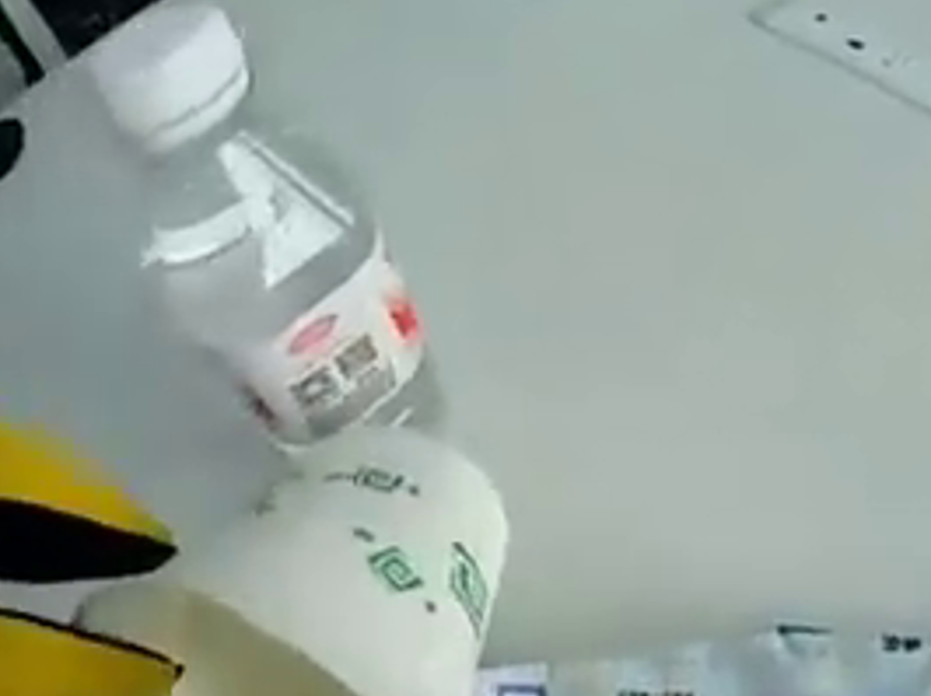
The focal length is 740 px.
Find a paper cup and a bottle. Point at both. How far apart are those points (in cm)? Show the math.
Paper cup: at (327, 620), depth: about 12.0 cm
Bottle: at (271, 271), depth: about 16.8 cm
Offset across the image: about 7.2 cm
Depth offset = 16.8 - 12.0 = 4.8 cm
Distance = sqrt(offset across the image^2 + depth offset^2) = sqrt(7.2^2 + 4.8^2) = 8.7 cm
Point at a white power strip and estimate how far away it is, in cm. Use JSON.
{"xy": [831, 36], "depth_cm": 36.5}
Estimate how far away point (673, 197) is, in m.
0.323
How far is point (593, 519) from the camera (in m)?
0.258
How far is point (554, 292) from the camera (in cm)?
31.0
